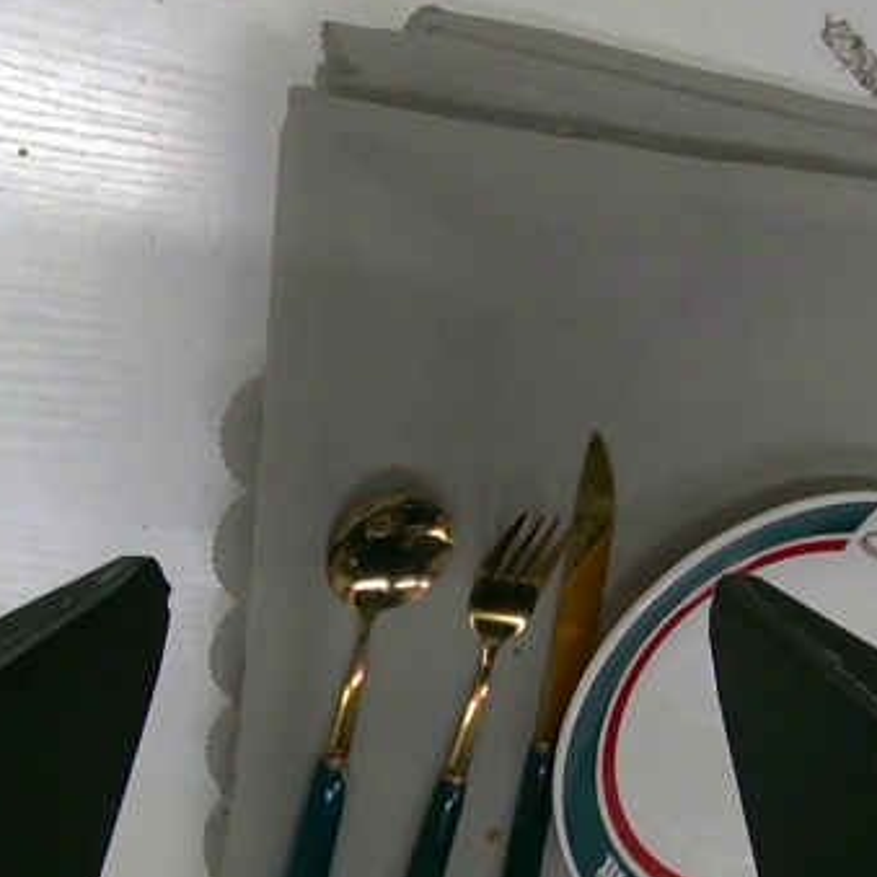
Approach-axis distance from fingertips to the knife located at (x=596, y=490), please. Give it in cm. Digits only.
13.1
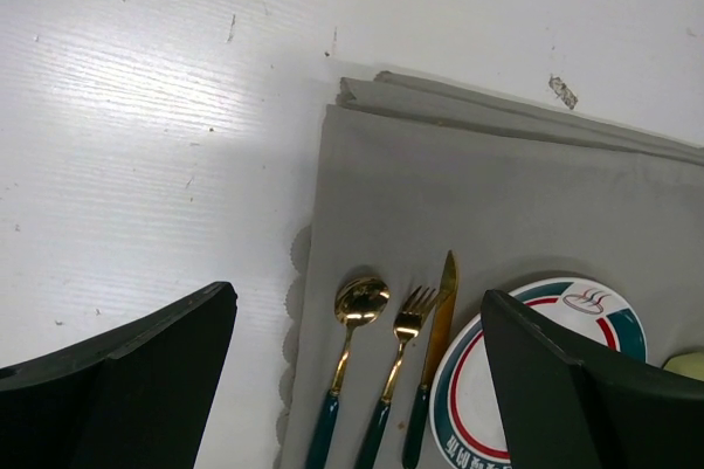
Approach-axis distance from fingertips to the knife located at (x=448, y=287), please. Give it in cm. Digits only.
12.1
